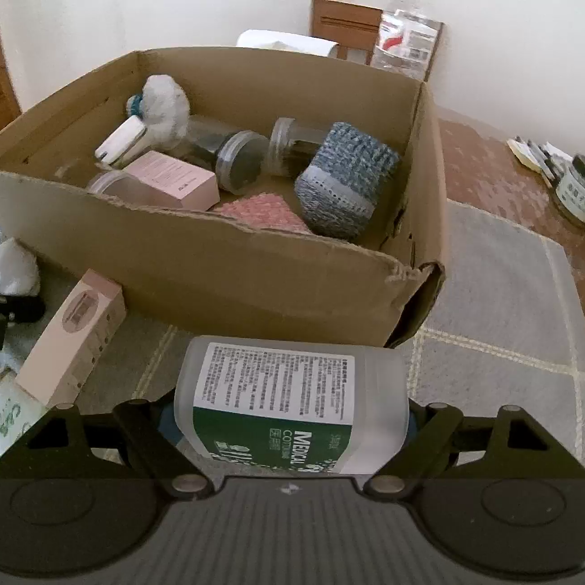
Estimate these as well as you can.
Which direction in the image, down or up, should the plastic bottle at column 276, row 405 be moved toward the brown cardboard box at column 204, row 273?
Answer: up
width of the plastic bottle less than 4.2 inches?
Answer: yes
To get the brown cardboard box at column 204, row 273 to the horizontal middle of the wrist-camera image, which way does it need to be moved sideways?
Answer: right
